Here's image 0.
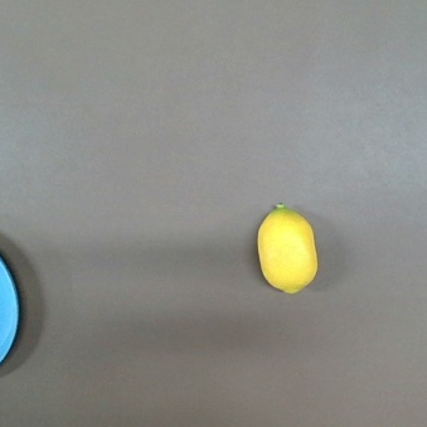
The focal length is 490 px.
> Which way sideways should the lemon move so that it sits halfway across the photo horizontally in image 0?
left
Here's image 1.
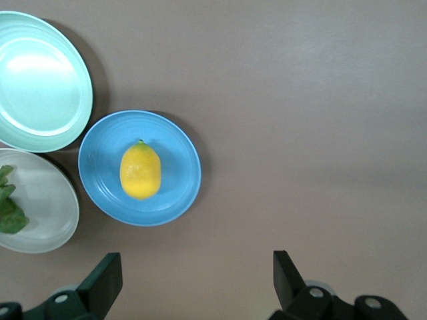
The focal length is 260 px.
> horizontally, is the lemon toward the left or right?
left
